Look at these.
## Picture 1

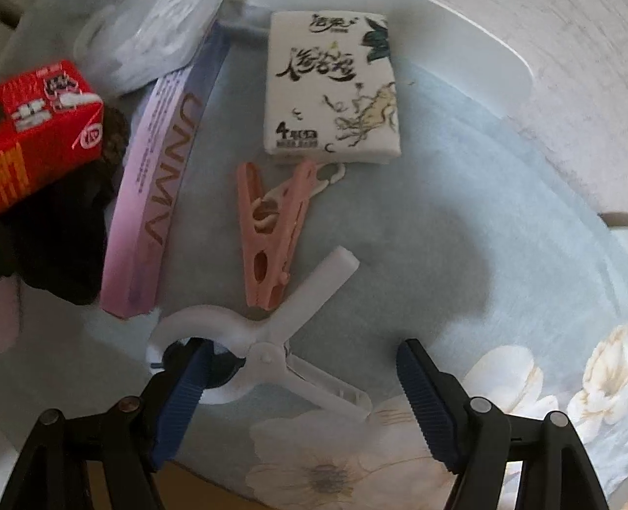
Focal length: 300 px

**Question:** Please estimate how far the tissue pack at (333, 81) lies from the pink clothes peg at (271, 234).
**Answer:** Approximately 6.0 centimeters.

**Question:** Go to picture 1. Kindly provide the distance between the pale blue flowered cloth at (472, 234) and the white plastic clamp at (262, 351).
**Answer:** Approximately 10.2 centimeters.

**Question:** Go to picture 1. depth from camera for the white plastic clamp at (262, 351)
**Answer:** Approximately 10.2 centimeters.

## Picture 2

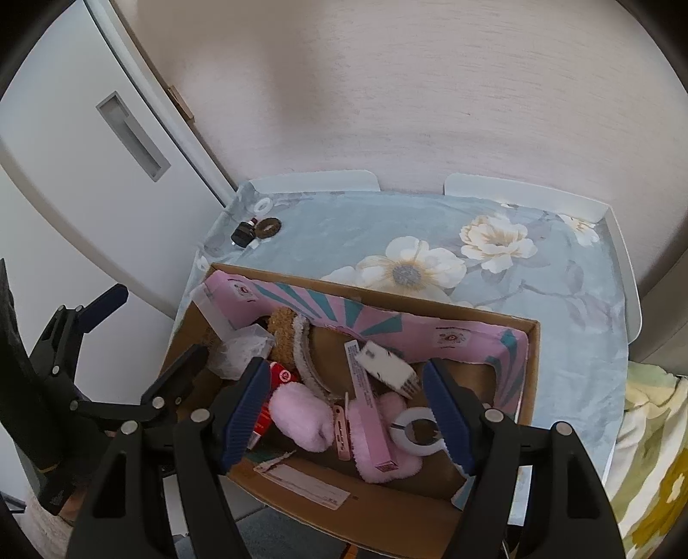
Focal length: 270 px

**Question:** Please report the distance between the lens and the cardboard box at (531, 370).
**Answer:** Approximately 13.2 centimeters.

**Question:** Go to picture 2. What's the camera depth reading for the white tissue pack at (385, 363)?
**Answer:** Approximately 21.5 centimeters.

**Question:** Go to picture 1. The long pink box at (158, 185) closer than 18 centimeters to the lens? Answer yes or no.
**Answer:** Yes.

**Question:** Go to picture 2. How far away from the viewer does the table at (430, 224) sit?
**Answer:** Approximately 34.0 centimeters.

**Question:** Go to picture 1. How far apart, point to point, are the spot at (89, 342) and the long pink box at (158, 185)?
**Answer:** Approximately 8.7 centimeters.

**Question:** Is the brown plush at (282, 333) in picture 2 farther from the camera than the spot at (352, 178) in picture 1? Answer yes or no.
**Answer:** Yes.

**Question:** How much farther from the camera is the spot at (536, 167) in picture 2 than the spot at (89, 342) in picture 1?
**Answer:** 12.4 centimeters.

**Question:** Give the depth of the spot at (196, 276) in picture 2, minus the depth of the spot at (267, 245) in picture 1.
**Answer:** 30.6 centimeters.

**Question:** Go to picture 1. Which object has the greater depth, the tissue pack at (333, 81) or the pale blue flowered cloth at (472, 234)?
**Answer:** The pale blue flowered cloth.

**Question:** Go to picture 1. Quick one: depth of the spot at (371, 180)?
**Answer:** Approximately 11.9 centimeters.

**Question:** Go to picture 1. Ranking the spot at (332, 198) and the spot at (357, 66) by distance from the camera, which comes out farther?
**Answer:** The spot at (332, 198).

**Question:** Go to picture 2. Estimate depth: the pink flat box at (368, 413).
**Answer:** Approximately 19.9 centimeters.

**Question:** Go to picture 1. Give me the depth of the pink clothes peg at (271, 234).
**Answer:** Approximately 10.6 centimeters.

